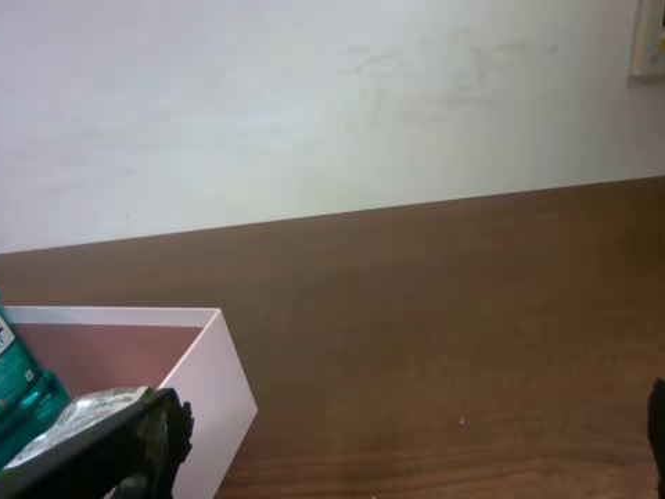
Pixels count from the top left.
I need to line up with the blue mouthwash bottle at (x=13, y=397). How far sideways?
Answer: 25.9 centimeters left
What's the approach-axis offset to the blue mouthwash bottle at (x=13, y=397) from the fingertips?
Answer: ~15.6 centimeters
